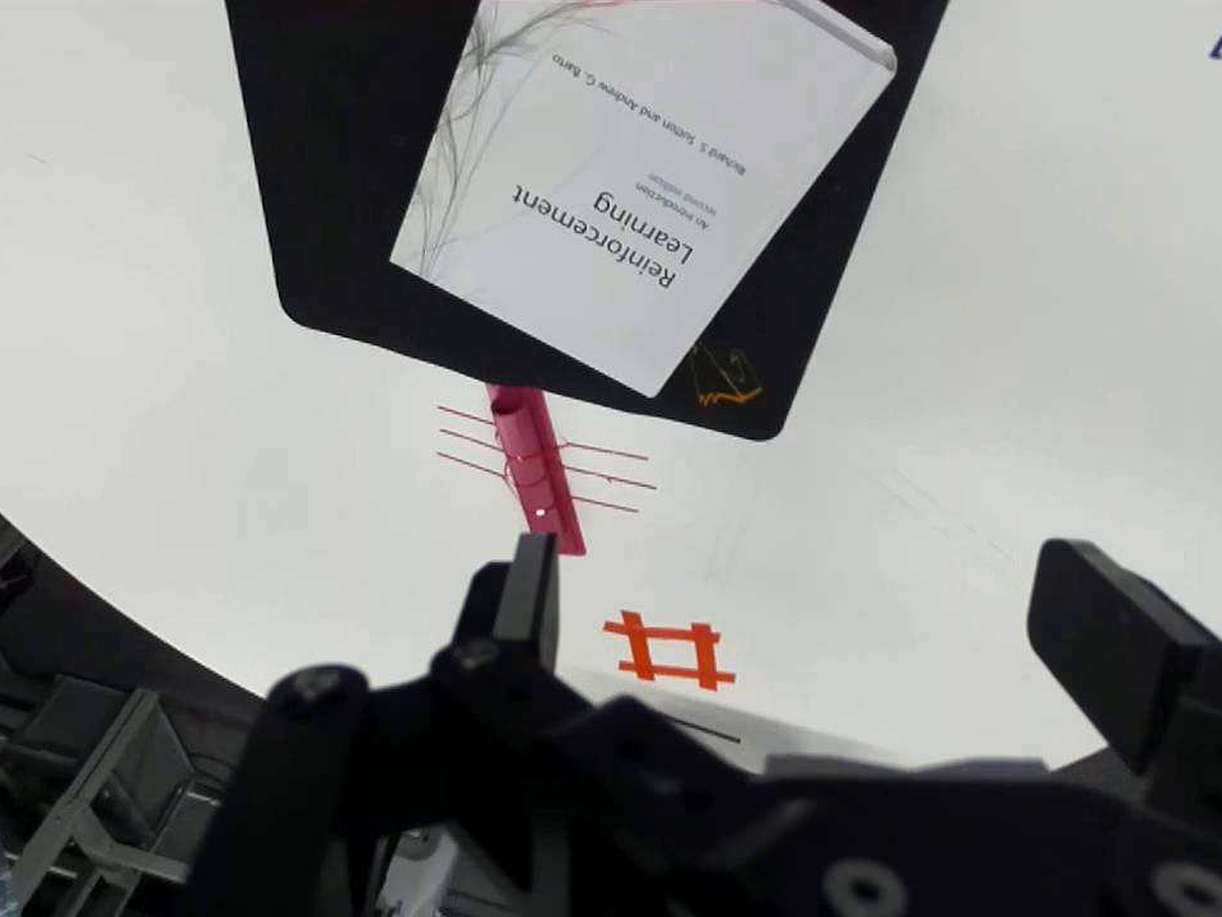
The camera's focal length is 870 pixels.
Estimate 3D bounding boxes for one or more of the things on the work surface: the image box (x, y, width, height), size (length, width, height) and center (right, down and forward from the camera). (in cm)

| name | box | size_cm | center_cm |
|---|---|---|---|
| pink plastic part | [488, 385, 98, 170] | [18.5, 3.7, 2.7] | [-5.7, 1.7, 70.2] |

